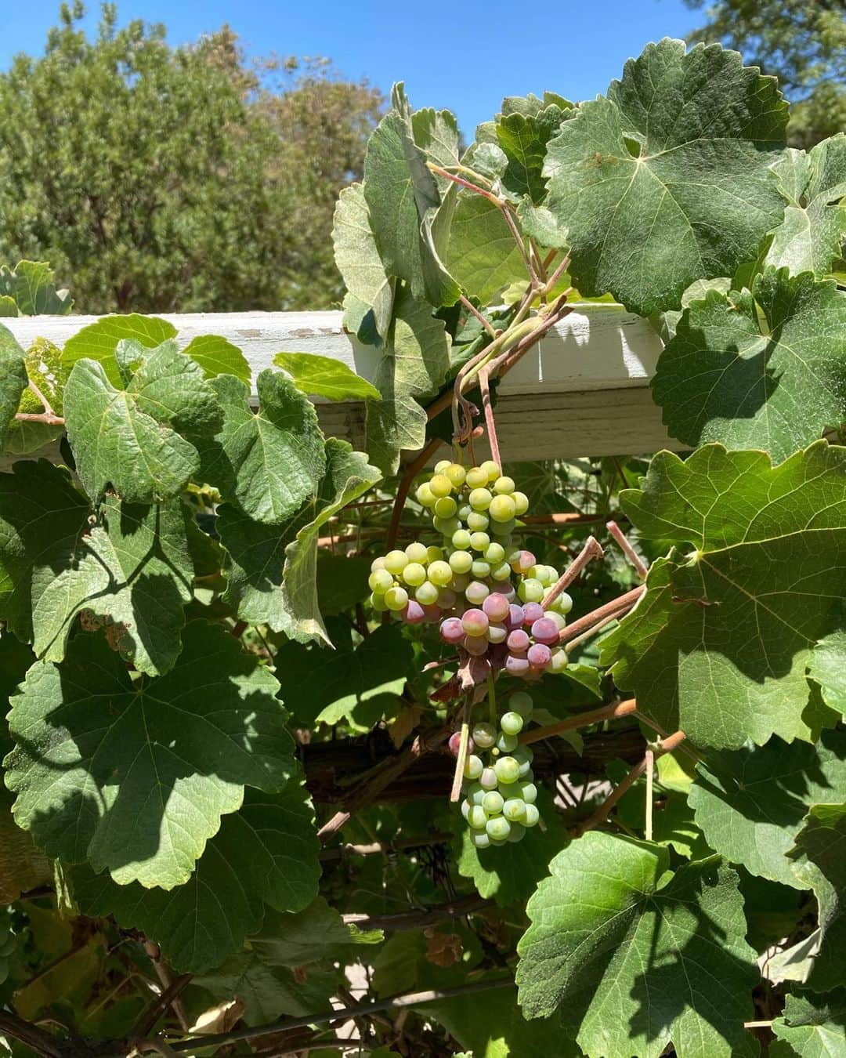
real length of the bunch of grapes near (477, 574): 5.0 in
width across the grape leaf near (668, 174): 5.2 in
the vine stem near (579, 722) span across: 0.3 in
